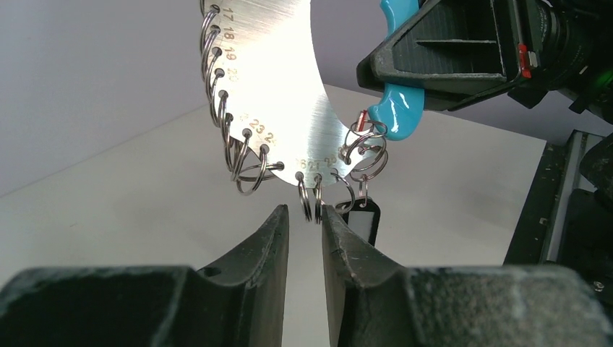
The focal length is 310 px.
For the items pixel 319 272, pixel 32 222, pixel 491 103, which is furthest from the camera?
pixel 491 103

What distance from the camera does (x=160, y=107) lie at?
0.69 m

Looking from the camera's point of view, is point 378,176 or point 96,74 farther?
point 96,74

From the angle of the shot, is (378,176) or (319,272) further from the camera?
(378,176)

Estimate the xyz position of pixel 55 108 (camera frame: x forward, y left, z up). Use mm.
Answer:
(538, 443, 119)

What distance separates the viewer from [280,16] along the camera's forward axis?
134 mm

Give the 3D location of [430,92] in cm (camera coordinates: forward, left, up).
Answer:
(18.1, -7.1, 4.9)

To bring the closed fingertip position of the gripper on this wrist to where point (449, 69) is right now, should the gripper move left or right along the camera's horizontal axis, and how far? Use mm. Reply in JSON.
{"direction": "right", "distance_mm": 81}

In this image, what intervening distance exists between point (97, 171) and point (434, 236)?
0.58 meters

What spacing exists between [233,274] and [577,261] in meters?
0.45

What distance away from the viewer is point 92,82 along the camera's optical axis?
0.57 metres

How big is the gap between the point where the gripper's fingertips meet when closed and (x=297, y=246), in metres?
0.27

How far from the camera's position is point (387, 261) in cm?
8.3

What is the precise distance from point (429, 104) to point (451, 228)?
28.3 centimetres

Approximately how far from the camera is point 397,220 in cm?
44.2

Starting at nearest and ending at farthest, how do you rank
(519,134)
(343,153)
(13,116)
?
(343,153), (13,116), (519,134)

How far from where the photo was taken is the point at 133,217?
0.47 meters

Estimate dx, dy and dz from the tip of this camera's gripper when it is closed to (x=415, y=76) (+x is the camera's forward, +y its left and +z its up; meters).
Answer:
(0.012, -0.057, 0.069)

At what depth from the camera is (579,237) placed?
1.283 ft

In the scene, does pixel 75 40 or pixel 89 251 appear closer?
pixel 89 251

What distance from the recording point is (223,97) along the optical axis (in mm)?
125

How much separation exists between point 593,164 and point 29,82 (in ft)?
2.61

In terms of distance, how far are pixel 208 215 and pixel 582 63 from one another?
17.67 inches

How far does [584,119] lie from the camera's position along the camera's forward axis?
1.908 feet

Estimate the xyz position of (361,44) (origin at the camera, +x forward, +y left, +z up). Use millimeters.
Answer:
(787, -133, 333)

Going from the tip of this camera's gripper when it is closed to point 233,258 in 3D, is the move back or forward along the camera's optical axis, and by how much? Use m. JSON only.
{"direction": "back", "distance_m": 0.063}

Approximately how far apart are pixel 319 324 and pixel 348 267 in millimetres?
285
